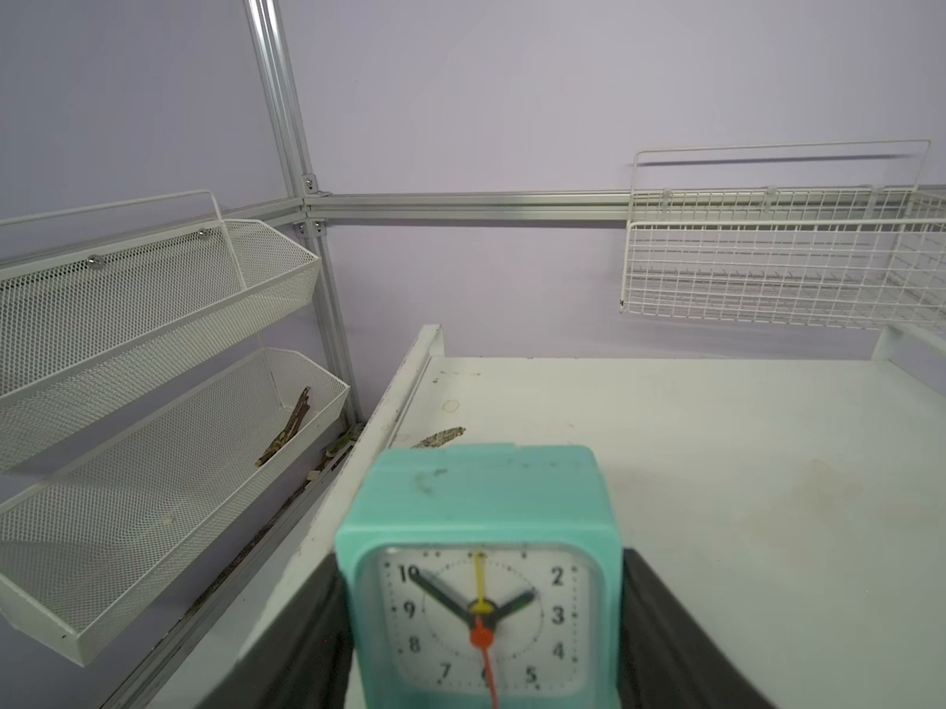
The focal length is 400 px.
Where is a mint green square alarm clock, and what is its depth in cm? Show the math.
Pixel: (479, 545)
Edge pixels: (344, 576), (621, 576)
Span in pixels = 621 − 344 = 277 px
True span ≈ 5.6 cm
Distance = focal length × true span ÷ span in pixels = 400 × 5.6 ÷ 277 = 8.1 cm
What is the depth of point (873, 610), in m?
0.125
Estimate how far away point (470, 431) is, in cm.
21.1
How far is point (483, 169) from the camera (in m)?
0.527
